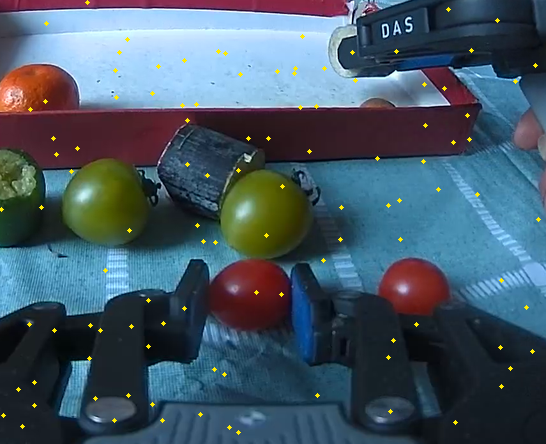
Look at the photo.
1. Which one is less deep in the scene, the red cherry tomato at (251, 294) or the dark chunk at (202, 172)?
the red cherry tomato
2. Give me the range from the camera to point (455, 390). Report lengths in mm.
about 77 mm
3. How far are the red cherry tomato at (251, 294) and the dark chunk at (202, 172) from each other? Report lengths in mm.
about 62 mm
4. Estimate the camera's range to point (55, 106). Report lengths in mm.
about 206 mm
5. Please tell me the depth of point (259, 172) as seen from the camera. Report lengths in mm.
about 183 mm
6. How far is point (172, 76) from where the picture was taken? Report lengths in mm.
about 292 mm
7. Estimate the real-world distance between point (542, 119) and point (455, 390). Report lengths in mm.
about 138 mm
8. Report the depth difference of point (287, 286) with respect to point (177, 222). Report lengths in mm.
about -49 mm
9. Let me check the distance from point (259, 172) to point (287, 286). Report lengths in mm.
about 53 mm
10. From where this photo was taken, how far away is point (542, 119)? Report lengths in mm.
about 169 mm
